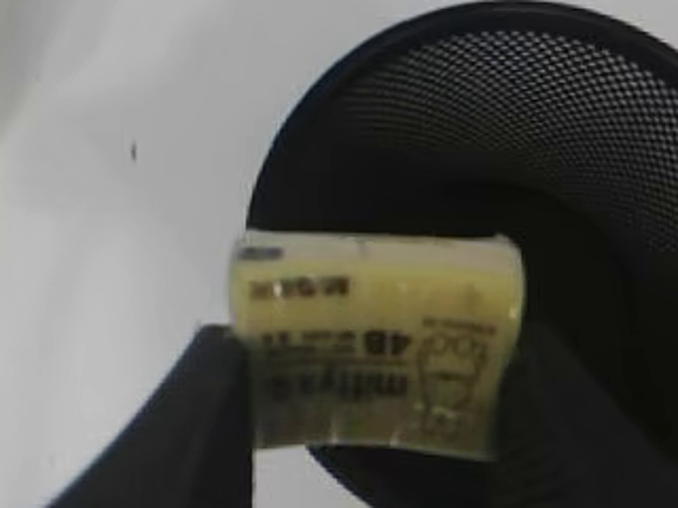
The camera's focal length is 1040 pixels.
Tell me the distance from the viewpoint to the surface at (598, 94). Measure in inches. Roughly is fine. 7 inches from the camera.
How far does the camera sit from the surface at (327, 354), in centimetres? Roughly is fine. I'd estimate 11 centimetres.
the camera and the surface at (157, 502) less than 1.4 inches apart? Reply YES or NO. NO
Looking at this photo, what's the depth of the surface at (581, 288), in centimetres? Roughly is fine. The surface at (581, 288) sits about 25 centimetres away.
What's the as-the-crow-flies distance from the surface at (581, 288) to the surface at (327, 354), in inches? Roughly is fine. Estimated: 6 inches.
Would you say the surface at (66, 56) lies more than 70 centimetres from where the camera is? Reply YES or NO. NO
